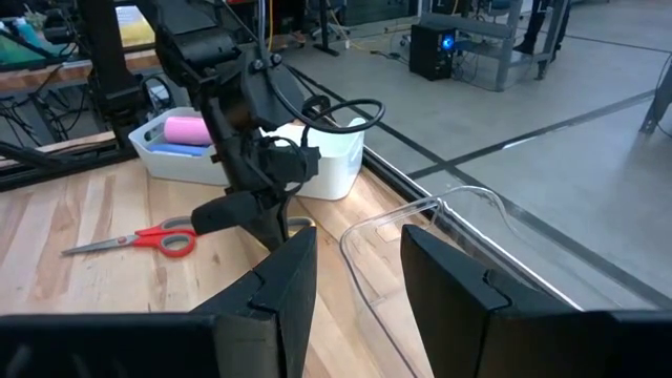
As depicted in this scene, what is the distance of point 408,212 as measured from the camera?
48.8 centimetres

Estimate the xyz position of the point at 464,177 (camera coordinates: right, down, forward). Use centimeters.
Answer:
(76.3, -5.9, 200.9)

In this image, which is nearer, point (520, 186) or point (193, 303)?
point (193, 303)

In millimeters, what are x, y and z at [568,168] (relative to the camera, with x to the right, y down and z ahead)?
(1392, -116, 2022)

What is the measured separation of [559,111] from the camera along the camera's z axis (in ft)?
8.605

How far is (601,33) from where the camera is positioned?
12.803ft

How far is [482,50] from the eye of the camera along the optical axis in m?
3.098

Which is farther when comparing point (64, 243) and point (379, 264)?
point (64, 243)

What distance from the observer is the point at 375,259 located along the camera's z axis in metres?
0.424

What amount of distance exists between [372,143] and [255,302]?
240.1 cm

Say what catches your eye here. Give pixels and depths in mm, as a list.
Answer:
- tube (181, 149): 589 mm
- bottle (190, 129): 618 mm

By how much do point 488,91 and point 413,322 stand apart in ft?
10.422

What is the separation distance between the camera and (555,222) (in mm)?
1662

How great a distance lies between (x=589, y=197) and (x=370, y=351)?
1.963 metres

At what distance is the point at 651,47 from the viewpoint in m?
3.506

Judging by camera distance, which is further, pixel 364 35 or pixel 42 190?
pixel 364 35

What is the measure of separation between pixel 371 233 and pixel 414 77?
335.1cm

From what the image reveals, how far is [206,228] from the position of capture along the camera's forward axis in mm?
335
